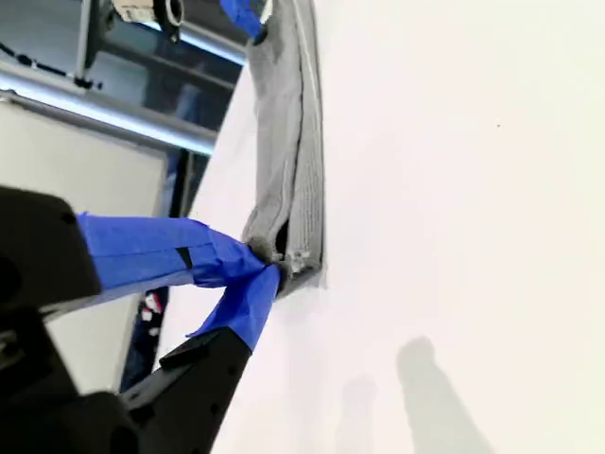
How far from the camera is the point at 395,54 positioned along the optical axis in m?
0.24

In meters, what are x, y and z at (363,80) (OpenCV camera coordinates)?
(0.036, -0.092, 0.270)

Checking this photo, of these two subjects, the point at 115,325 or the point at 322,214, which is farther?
the point at 115,325

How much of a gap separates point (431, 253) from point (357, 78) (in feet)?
0.49

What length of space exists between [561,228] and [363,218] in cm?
11.1

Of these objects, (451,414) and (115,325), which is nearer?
(451,414)

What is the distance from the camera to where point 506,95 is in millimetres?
160

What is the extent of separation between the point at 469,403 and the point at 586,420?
0.124 feet

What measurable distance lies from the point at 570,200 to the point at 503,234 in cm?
2.4

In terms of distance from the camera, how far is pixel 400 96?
0.23 meters

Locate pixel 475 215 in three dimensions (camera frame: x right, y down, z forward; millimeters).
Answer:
(62, -4, 157)

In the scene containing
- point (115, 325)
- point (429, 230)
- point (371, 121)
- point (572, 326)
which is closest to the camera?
point (572, 326)

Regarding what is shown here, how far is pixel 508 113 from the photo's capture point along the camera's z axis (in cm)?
15.6

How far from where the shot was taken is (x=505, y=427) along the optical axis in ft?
0.41

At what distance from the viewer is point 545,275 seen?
0.413 ft

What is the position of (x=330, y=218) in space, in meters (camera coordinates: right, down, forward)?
(0.015, -0.005, 0.261)

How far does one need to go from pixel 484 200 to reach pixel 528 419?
0.07 meters

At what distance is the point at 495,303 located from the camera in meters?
0.14

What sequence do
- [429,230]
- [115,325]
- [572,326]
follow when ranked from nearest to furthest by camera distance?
[572,326], [429,230], [115,325]

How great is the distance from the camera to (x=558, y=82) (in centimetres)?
14.0

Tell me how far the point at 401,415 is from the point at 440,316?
0.04m

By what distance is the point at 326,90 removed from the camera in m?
0.32

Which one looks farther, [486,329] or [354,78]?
[354,78]
